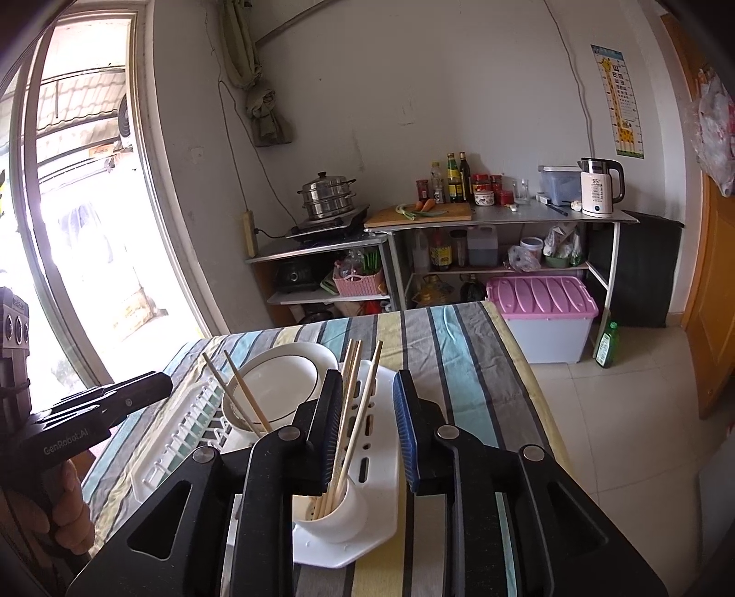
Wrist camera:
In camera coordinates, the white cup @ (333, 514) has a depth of 0.6 feet.
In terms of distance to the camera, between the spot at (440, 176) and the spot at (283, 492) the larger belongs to the spot at (440, 176).
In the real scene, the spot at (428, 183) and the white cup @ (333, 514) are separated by 4.8 feet, point to point.
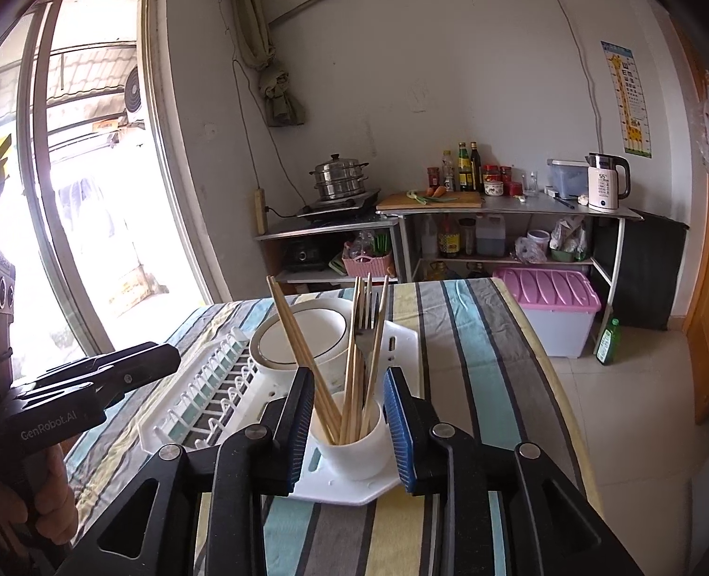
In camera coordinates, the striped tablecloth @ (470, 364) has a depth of 1.2 feet.
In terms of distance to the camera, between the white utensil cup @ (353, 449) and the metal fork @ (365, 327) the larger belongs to the metal fork.
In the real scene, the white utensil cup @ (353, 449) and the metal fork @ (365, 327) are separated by 0.4 feet, point to point.
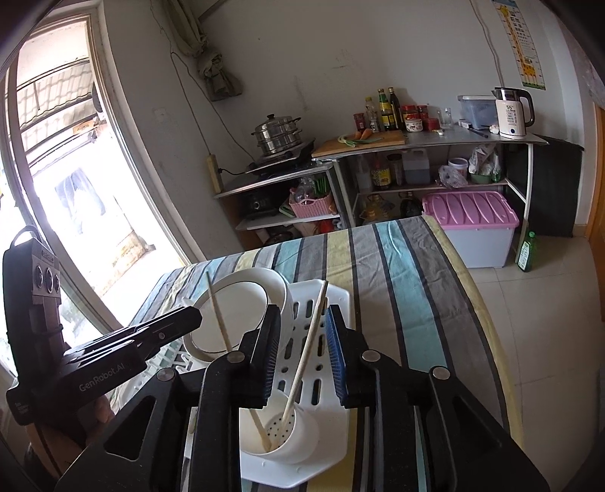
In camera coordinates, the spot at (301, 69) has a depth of 3.6 feet.
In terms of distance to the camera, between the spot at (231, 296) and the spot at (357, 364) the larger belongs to the spot at (231, 296).
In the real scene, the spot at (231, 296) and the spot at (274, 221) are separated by 3.4 feet, point to point.
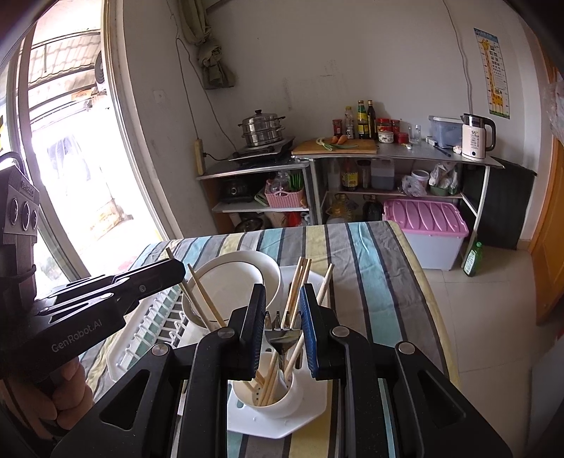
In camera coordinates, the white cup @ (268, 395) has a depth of 0.6 feet.
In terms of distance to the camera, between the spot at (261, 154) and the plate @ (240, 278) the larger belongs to the spot at (261, 154).
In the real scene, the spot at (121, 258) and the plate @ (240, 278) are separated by 8.3 feet, point to point.
